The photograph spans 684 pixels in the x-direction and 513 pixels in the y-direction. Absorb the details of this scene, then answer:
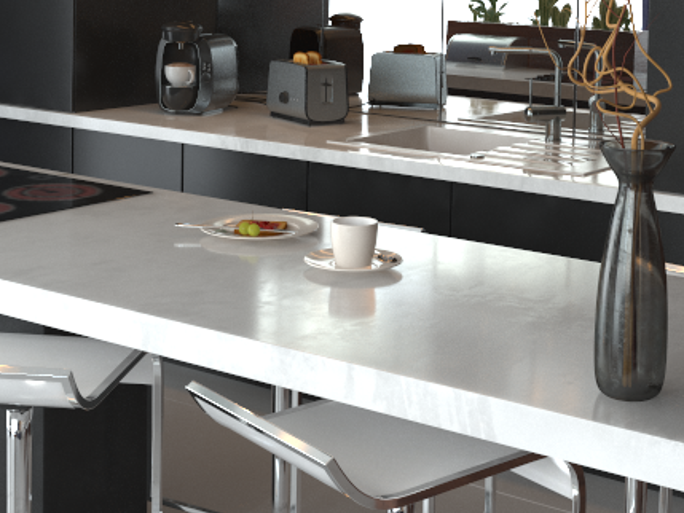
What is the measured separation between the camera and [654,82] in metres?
3.36

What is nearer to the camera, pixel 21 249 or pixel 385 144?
pixel 21 249

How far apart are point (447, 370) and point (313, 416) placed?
11.2 inches

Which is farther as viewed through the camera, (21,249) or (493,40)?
(493,40)

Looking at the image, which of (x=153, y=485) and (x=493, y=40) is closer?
(x=153, y=485)

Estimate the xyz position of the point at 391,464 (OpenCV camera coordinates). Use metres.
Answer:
(0.07, 0.28, 2.04)

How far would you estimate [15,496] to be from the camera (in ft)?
8.28

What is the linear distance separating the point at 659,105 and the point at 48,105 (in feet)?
10.3

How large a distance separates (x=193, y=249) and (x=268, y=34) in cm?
235

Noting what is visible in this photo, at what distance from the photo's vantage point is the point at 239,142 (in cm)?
419

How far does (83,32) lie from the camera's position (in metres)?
4.64

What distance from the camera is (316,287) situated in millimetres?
2481

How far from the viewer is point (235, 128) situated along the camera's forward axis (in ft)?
14.4

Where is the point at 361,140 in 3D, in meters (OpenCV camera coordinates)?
(0.06, -0.34, 4.19)

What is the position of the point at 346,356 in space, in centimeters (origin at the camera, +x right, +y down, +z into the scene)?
(1, 14, 210)

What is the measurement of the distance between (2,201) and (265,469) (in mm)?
1036

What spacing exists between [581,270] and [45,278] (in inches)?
37.8

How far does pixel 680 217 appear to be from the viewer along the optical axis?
3.39 meters

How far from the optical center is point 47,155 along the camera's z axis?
4772 millimetres

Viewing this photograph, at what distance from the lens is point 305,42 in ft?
16.0

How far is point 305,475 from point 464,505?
0.43m
